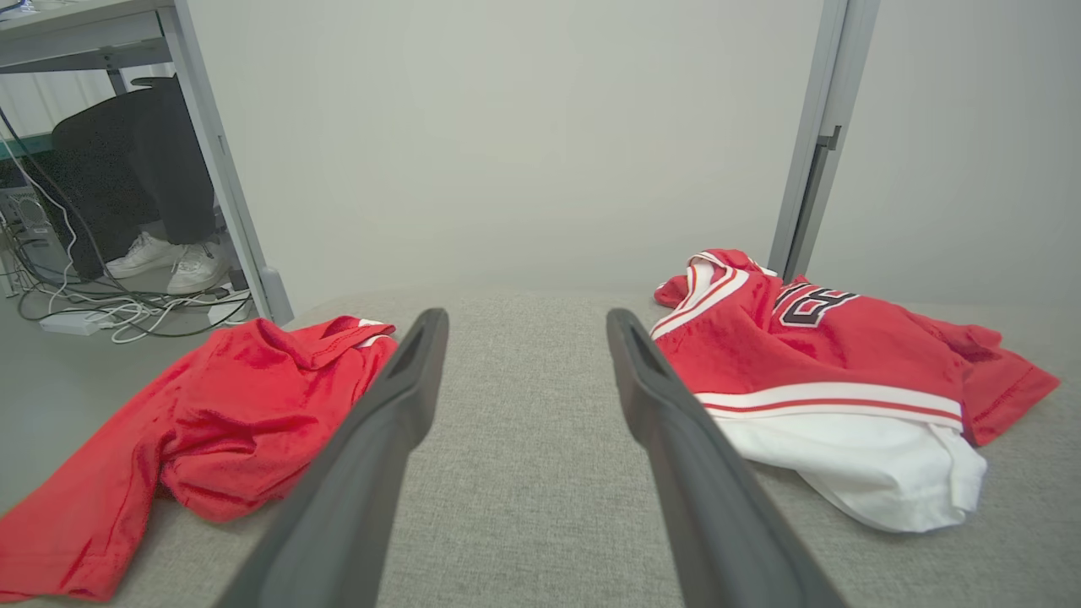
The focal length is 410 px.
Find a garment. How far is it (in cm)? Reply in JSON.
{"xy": [846, 387], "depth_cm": 23.1}
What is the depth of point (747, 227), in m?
0.659
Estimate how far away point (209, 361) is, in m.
0.252
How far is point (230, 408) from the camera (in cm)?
21.7
